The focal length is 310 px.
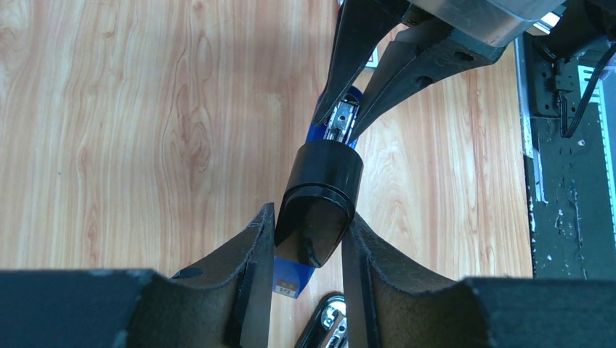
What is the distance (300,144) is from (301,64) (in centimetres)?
8.2

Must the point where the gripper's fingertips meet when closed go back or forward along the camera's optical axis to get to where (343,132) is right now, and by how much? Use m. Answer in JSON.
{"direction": "forward", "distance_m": 0.035}

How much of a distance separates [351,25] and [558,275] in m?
0.388

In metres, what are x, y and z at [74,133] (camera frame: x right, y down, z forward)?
(-0.201, -0.037, 0.262)

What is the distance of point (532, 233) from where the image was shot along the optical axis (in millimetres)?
357

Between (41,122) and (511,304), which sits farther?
(41,122)

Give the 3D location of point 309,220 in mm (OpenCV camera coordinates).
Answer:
(-2, 15, 110)

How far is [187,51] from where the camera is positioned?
0.958 ft

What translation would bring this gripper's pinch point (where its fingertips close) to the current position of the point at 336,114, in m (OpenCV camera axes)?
(0.015, -0.055, 0.040)

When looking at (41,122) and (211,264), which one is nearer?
(211,264)

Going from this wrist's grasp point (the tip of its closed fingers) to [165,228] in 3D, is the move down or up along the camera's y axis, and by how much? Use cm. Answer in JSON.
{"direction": "down", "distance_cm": 2.7}

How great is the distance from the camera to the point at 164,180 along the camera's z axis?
27.4 cm

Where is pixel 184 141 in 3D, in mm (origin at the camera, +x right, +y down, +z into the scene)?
(-116, -33, 282)

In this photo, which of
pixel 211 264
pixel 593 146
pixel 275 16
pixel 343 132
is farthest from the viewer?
pixel 593 146

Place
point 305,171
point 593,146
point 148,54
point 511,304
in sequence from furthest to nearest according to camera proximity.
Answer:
point 593,146
point 148,54
point 305,171
point 511,304

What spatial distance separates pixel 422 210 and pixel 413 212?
1.1 cm

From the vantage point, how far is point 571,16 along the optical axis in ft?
1.123

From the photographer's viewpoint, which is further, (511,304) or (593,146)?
(593,146)

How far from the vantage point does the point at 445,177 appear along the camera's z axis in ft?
1.115

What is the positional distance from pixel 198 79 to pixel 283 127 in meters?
0.090

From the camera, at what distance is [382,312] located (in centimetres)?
6.7

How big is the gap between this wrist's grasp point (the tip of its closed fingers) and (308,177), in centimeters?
4.6

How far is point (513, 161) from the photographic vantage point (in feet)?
1.191

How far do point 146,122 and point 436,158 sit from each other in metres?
0.289

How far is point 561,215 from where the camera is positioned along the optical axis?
36.6 centimetres

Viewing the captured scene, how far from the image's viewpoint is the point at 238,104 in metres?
0.297

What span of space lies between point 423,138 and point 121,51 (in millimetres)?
306
